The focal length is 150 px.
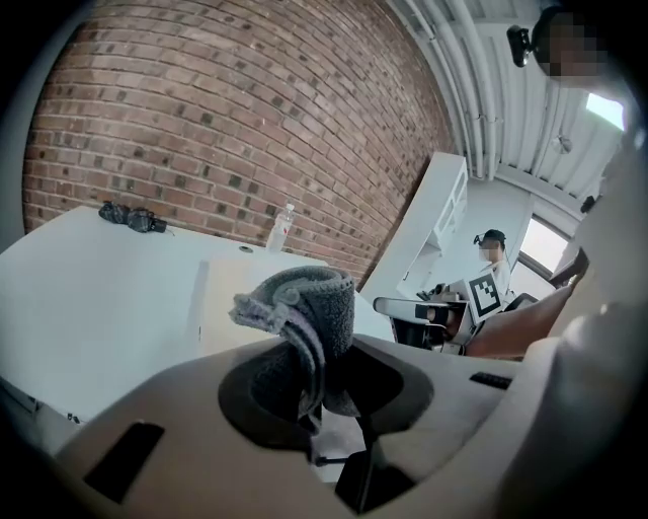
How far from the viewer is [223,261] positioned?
435 mm

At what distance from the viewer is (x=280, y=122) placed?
0.465 m

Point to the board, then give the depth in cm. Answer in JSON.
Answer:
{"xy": [225, 294], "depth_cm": 32.5}

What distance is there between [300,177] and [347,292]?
0.681m

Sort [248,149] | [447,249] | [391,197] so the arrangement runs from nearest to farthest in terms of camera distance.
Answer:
1. [248,149]
2. [391,197]
3. [447,249]

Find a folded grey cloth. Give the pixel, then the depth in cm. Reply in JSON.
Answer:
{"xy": [305, 325], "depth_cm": 7.4}

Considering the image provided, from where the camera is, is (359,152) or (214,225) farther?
(359,152)

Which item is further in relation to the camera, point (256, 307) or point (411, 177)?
point (411, 177)

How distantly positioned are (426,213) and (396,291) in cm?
63.0

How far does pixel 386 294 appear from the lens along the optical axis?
3.696 feet

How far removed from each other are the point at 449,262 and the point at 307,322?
6.920ft

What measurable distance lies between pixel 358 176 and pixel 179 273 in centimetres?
90.2

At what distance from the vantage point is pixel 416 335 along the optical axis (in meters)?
0.191

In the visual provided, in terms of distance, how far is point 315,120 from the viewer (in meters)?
0.520

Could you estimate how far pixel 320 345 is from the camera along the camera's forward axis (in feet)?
0.253

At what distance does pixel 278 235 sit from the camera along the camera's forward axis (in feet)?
2.038

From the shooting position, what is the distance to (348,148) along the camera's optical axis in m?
0.667

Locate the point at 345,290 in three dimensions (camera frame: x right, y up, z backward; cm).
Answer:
(1.3, -1.6, -8.0)

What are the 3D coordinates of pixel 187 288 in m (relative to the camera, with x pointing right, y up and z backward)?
(-0.300, -0.063, -0.276)
